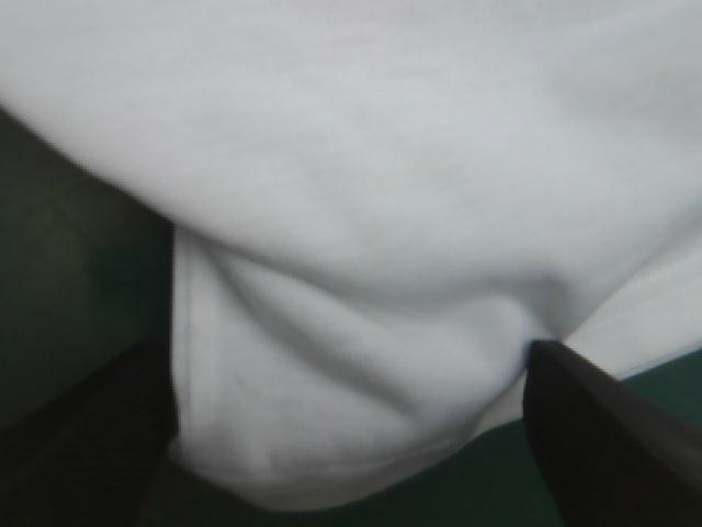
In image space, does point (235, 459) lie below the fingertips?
yes
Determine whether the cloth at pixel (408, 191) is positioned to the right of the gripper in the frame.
yes
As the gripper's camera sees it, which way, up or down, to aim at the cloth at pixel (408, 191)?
up
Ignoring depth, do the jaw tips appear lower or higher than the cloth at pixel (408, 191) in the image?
lower
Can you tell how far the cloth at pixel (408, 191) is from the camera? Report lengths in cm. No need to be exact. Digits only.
10
